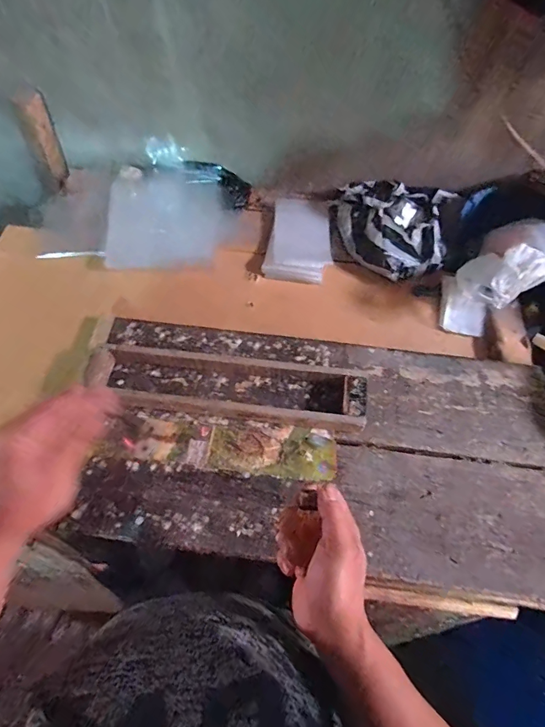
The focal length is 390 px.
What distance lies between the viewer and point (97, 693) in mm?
272

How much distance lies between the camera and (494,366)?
25.82 inches

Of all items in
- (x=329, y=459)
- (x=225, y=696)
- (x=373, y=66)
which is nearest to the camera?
(x=225, y=696)

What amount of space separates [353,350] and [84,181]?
27.70 inches

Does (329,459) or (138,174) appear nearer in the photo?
(329,459)

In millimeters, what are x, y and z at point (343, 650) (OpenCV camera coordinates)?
(58, 233, 318)

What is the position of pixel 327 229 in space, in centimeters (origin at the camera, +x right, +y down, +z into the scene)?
(11.3, -27.6, 81.5)

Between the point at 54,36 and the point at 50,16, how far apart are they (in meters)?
0.031

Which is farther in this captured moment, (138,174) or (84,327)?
(138,174)

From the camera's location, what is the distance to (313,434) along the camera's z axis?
1.943ft

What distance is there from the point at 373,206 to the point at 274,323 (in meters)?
0.311

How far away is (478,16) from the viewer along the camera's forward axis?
55.9 cm

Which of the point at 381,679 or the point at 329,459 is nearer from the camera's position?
the point at 381,679

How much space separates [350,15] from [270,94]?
0.179 meters

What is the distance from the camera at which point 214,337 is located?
2.240 feet

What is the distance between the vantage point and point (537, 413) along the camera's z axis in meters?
0.618

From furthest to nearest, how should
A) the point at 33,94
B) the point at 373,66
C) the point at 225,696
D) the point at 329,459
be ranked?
the point at 33,94
the point at 373,66
the point at 329,459
the point at 225,696

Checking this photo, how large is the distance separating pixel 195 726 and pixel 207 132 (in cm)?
90.3

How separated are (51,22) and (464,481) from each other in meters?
0.992

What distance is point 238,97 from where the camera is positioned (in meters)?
0.741

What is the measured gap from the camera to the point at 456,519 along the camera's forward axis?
1.800 feet

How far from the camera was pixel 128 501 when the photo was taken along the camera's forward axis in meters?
0.552

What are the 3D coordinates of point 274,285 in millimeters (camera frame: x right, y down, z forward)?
(4, -152, 767)
